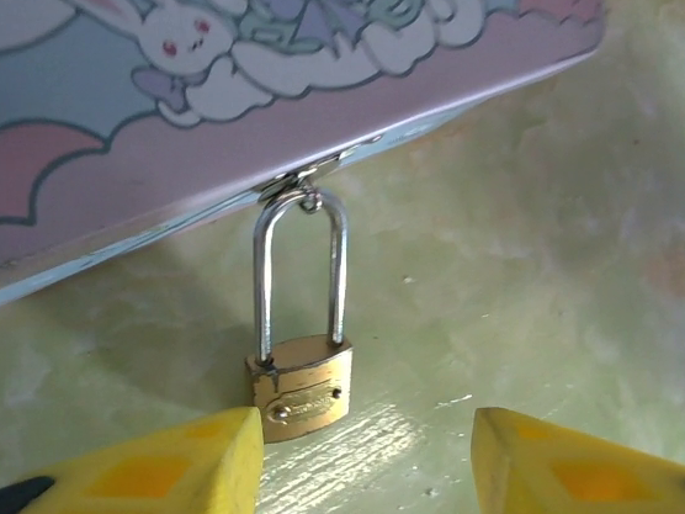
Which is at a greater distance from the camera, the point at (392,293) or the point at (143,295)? It would be the point at (392,293).
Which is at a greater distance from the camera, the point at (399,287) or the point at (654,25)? It would be the point at (654,25).
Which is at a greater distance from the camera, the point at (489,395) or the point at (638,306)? It would be the point at (638,306).
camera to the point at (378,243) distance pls About 17.1 cm from the camera.
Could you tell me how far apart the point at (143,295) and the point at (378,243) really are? That's roughly 7.8 cm.
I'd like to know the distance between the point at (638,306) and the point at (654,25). My estimate is 16.6 cm.
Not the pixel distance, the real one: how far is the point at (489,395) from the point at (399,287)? About 5.8 cm.
